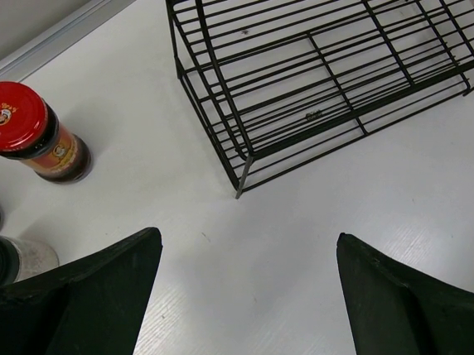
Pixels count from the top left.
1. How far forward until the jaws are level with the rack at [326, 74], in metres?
0.393 metres
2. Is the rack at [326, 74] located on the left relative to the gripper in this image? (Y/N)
N
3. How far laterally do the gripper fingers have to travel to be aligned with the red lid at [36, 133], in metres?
left 0.199 metres
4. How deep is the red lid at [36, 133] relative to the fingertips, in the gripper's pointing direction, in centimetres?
15.1 centimetres
